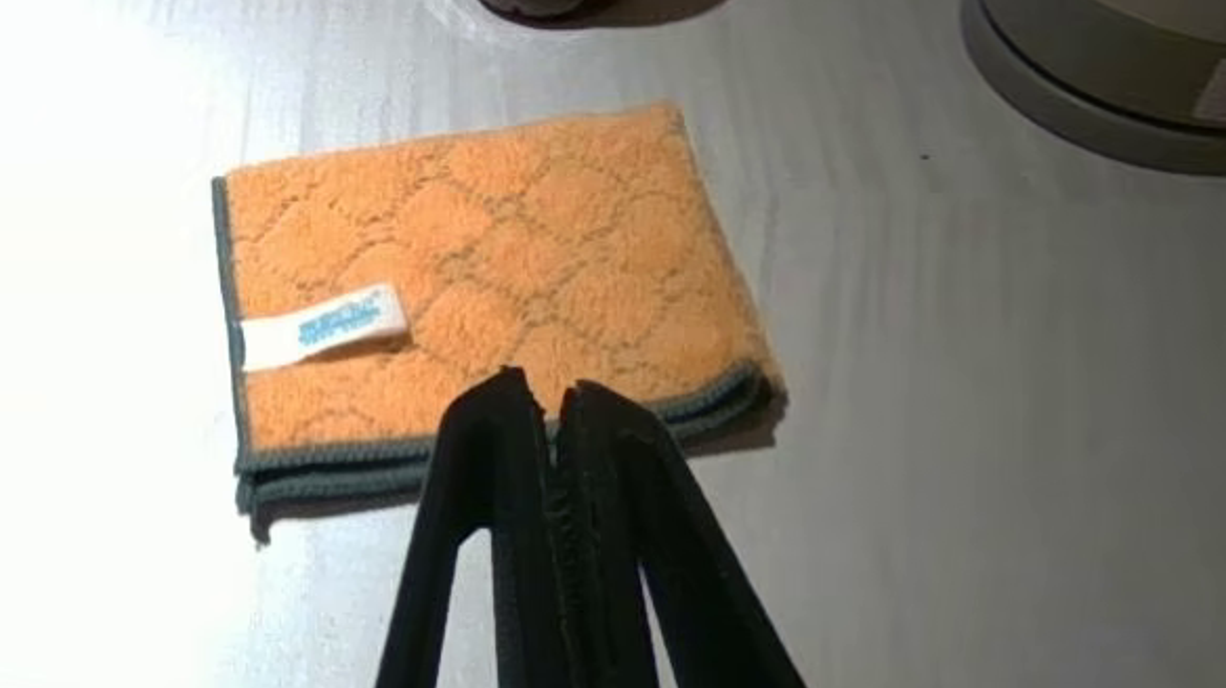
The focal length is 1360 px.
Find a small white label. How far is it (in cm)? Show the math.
Pixel: (351, 317)
Opposite edges: (243, 347), (402, 306)
Apparent size = √((402 - 243)² + (347 - 306)²) = 164 px
Physical size ≈ 4.8 cm
Distance from the camera = focal length · physical size / apparent size = 1360 · 4.8 / 164 = 39.8 cm
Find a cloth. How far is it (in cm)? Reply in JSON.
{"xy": [538, 229], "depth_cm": 41.1}
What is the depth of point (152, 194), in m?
0.45
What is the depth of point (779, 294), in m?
0.41
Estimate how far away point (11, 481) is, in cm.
39.5
